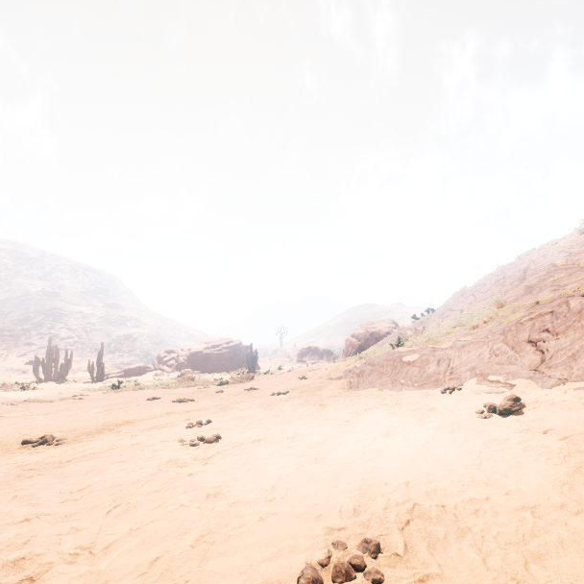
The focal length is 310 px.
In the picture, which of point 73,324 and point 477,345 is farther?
point 73,324

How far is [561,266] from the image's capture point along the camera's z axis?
951 centimetres

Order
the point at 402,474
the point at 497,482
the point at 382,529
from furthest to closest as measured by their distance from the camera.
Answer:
1. the point at 402,474
2. the point at 497,482
3. the point at 382,529

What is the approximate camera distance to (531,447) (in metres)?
3.23

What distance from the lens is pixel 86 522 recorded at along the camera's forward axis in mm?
2435

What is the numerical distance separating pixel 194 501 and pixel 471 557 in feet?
7.23

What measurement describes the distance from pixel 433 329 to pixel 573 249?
5149mm

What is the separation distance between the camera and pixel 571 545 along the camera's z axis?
187cm

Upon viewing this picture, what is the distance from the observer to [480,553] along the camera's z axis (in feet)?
6.12

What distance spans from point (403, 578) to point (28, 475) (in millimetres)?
4238

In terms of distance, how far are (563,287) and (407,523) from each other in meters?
8.03

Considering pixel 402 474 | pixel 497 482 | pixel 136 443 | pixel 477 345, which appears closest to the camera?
pixel 497 482

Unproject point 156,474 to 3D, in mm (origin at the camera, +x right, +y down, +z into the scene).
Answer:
(-1558, 2107, 3484)

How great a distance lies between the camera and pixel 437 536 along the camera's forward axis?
2.07 metres

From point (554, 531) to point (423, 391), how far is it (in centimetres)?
532

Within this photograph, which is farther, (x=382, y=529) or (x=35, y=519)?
(x=35, y=519)

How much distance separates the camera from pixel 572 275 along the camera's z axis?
822 centimetres

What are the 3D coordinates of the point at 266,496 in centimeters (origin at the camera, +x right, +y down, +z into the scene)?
(-23, 188, 279)

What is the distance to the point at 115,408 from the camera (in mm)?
9418

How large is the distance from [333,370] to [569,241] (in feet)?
32.8

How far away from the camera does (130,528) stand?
7.51ft

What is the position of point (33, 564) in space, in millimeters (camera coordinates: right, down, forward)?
(-1676, 1768, 1956)

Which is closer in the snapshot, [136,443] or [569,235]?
[136,443]
